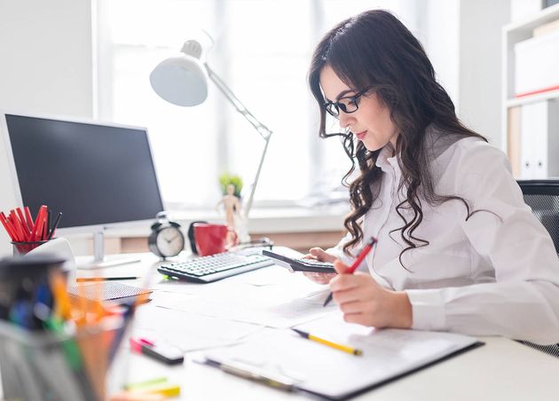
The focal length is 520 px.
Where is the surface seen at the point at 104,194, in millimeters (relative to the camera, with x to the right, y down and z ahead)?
(-497, -16, 1470)

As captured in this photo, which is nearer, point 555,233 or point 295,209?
point 555,233

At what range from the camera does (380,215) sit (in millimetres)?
1285

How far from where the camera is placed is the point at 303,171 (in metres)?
2.83

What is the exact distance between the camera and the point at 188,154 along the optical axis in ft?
8.68

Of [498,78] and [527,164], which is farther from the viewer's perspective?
[498,78]

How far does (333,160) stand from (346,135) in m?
1.53

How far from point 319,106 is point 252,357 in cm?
80

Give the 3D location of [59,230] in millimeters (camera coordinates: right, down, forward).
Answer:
(-549, 74, 1295)

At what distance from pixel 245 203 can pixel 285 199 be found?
0.78 meters

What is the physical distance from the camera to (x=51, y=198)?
131 centimetres

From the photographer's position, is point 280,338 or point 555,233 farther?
point 555,233

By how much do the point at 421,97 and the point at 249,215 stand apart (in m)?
1.56

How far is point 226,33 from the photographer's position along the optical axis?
2.69m

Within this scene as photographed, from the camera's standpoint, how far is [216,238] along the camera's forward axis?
5.12 feet

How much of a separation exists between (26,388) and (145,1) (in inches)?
98.8

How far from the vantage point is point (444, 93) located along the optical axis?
1134mm

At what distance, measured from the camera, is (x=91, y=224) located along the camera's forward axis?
4.65ft

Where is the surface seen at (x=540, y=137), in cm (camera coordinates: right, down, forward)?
(110, -27, 217)

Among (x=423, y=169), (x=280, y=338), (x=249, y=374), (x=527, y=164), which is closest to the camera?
(x=249, y=374)

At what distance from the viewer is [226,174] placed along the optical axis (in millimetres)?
2482

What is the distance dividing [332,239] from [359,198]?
1.30 m

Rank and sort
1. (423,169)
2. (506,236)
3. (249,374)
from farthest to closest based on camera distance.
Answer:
(423,169) → (506,236) → (249,374)
